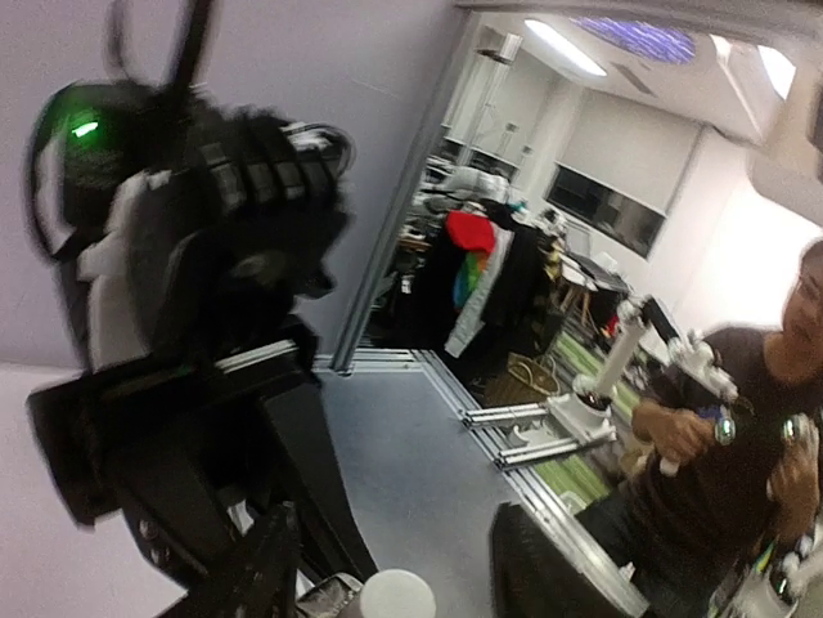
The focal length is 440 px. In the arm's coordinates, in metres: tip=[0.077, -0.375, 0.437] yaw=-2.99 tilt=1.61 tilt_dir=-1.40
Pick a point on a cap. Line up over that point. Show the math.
Cap: pixel (394, 594)
Going straight down, the gripper lands at: (371, 571)
Offset right in the picture ≈ -0.003 m
Offset up in the picture ≈ -0.022 m
Picture right, in the arm's axes = (cos(yaw), sin(yaw)) = (cos(-2.99), sin(-2.99)) = (-0.989, -0.151)
Picture up, in the arm's axes = (-sin(yaw), cos(yaw)) = (0.151, -0.989)
Move = offset right × picture right + offset up × picture up = -0.003 × (-0.989, -0.151) + (-0.022) × (0.151, -0.989) = (0.000, 0.022) m
New position = tip + move = (0.077, -0.375) + (0.000, 0.022) = (0.077, -0.353) m
Distance to move = √(0.000² + 0.022²) = 0.022 m
Lined up already (within 0.02 m)? 0.022 ≥ 0.02, so no
